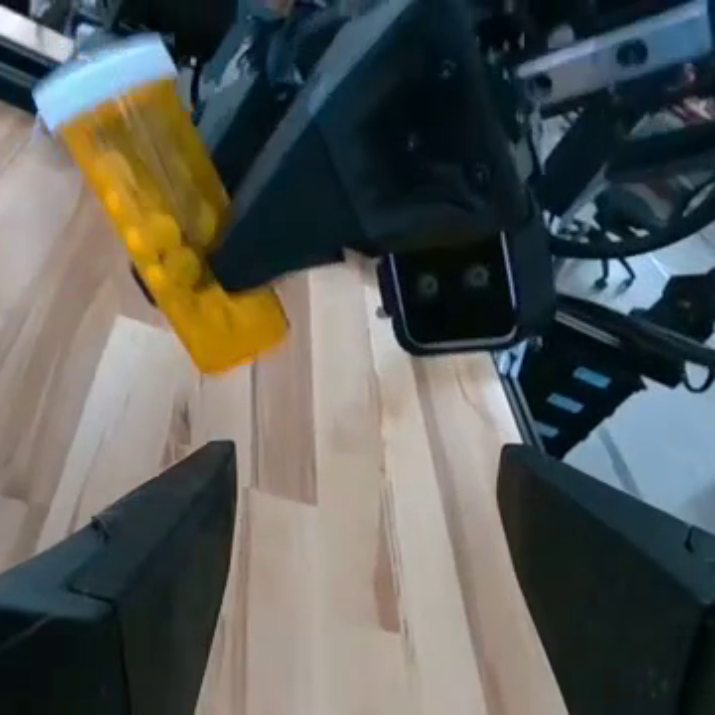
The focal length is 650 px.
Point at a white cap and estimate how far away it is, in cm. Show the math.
Position in the image: (130, 62)
Opposite edges: (37, 106), (166, 49)
Apparent size = √((166 − 37)² + (106 − 49)²) = 141 px
Physical size ≈ 2.5 cm
Depth = focal length × physical size / apparent size = 650 × 2.5 / 141 = 11.5 cm
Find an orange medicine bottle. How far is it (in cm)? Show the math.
Position in the image: (108, 102)
Opposite edges: (89, 55), (243, 362)
Apparent size = √((243 − 89)² + (362 − 55)²) = 343 px
Physical size ≈ 6.5 cm
Depth = focal length × physical size / apparent size = 650 × 6.5 / 343 = 12.3 cm
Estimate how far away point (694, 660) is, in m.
0.061
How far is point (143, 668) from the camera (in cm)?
6.4
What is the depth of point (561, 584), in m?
0.086
